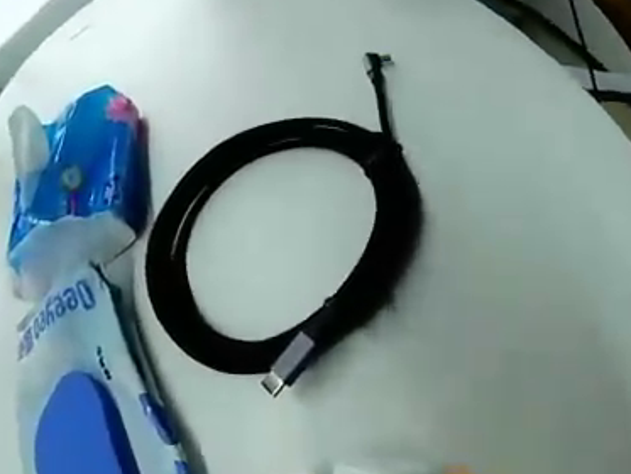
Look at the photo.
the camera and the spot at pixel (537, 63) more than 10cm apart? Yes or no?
Yes.
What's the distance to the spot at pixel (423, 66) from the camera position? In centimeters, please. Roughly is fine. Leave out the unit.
21
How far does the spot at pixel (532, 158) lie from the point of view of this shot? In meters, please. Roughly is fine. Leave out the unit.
0.16
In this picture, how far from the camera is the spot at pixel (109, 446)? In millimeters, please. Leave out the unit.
126
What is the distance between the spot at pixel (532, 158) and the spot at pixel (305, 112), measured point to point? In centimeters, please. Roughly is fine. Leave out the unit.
13
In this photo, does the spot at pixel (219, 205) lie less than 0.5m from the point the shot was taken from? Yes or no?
Yes.
